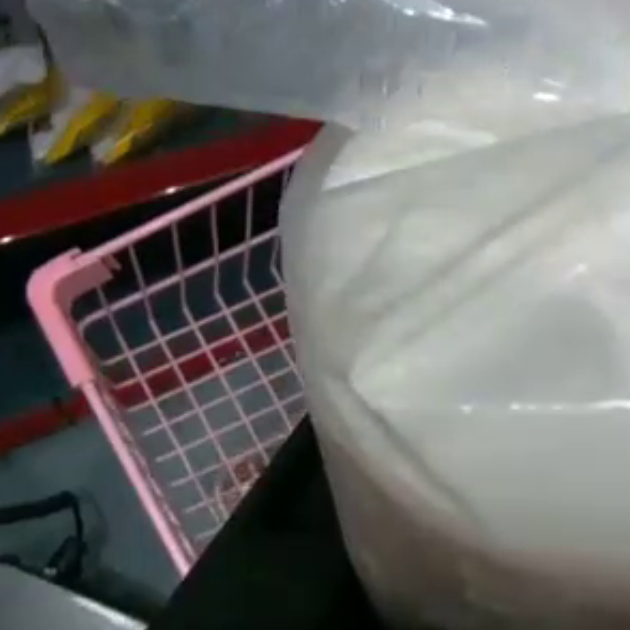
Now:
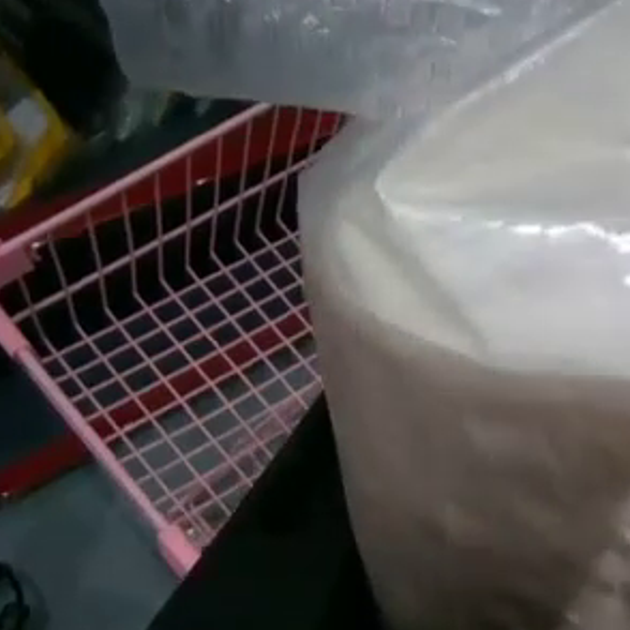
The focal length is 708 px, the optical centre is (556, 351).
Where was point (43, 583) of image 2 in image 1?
[104, 508]
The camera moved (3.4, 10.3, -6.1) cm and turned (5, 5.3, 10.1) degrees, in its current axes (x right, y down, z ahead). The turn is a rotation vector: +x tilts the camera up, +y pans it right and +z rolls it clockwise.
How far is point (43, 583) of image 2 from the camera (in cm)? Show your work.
Match in image 1: (104, 508)
Lens distortion: small
Corrected for the turn = (104, 508) rotated by (-5, -5.3, -10.1) degrees = (35, 678)
Disparity in y = 678 - 583 = 95 px
Pixels from centre = 678 - 351 = 327 px
Depth = (focal length * move down - pixels from centre * move ahead) / disparity = (708 * 10.3 - 327 * (-6.1)) / 95 = (7292.4 - (-1994.7)) / 95 = 9287.1 / 95 = 97.8 cm
